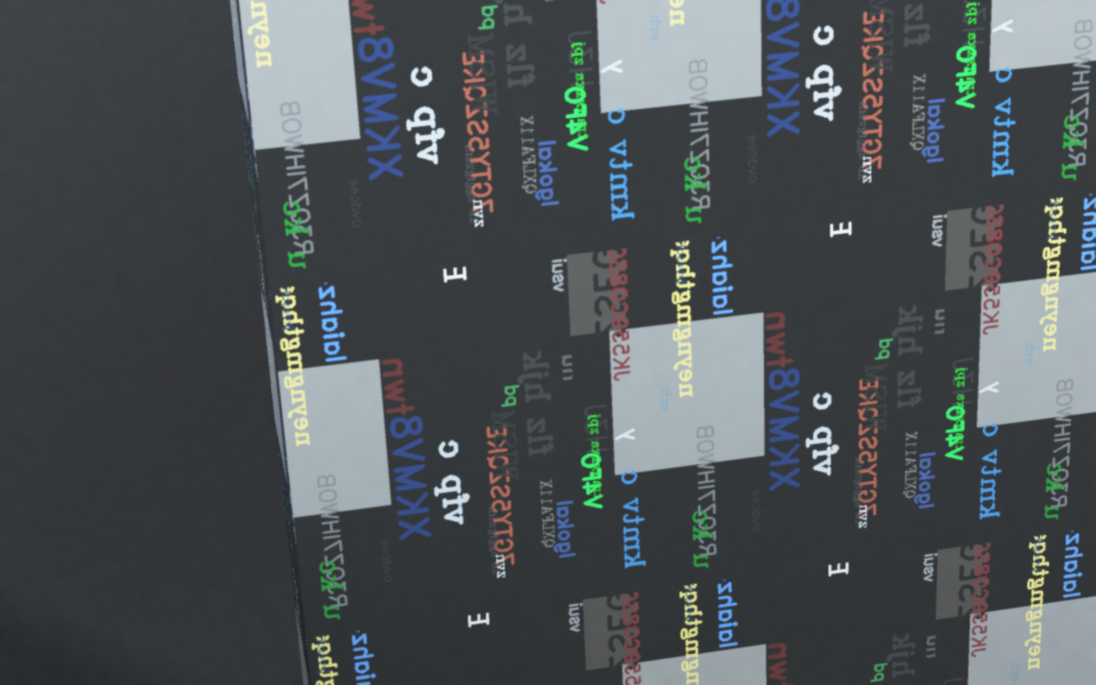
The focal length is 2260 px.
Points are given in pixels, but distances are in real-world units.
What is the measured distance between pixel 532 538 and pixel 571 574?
0.044ft

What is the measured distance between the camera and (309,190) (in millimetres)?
457

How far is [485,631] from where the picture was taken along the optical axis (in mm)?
506

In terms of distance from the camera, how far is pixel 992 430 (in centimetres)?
51.1

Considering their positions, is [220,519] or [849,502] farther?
[220,519]

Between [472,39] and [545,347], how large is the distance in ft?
0.229

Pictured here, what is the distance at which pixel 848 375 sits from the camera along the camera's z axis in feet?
1.634

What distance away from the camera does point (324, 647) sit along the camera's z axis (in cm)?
50.0

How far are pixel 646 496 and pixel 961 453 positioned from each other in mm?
73

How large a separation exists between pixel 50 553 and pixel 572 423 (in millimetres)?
249

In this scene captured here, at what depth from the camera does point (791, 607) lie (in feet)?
1.704

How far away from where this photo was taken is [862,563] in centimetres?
51.8

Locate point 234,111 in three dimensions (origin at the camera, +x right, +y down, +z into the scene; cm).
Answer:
(-9.3, -6.8, 67.1)

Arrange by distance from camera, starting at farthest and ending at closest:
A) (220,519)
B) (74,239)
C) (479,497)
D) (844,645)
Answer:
(220,519)
(74,239)
(844,645)
(479,497)

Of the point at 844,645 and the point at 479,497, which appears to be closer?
the point at 479,497

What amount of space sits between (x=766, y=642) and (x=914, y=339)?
3.15 inches

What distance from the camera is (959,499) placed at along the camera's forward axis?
1.694 feet

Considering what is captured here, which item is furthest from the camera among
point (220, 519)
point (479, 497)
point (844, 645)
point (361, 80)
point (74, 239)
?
point (220, 519)

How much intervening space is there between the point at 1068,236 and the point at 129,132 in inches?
11.20

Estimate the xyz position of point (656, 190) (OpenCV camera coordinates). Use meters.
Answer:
(0.023, -0.032, 0.472)

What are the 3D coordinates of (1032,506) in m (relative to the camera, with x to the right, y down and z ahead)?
(0.112, 0.038, 0.521)

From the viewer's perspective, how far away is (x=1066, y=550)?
528 millimetres

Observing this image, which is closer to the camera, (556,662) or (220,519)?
(556,662)
